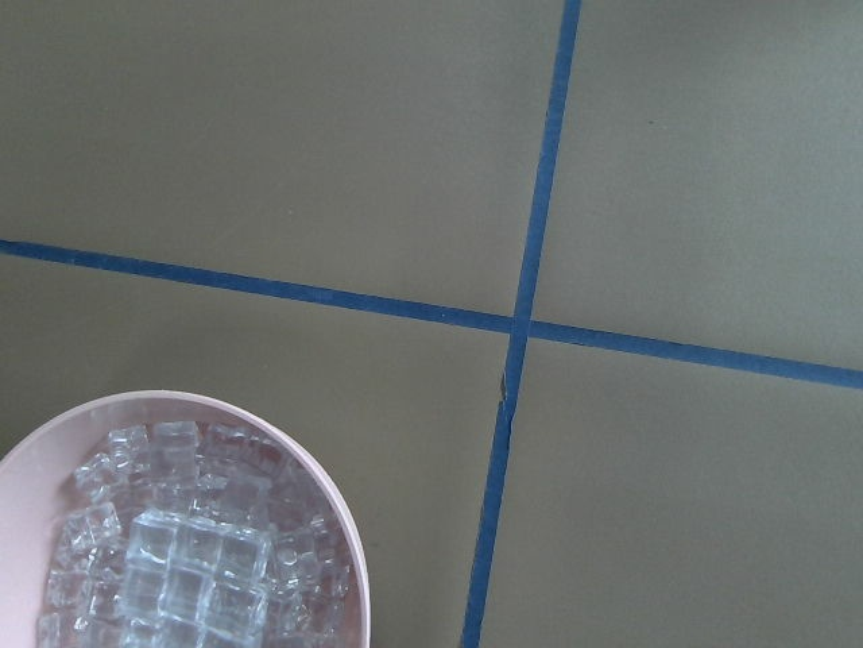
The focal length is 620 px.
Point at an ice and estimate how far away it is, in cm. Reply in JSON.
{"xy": [184, 601], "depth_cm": 31.5}
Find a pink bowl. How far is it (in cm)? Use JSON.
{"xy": [37, 469], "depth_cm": 31.0}
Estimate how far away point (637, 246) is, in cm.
36.9
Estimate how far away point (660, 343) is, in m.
0.362
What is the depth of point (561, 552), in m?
0.354
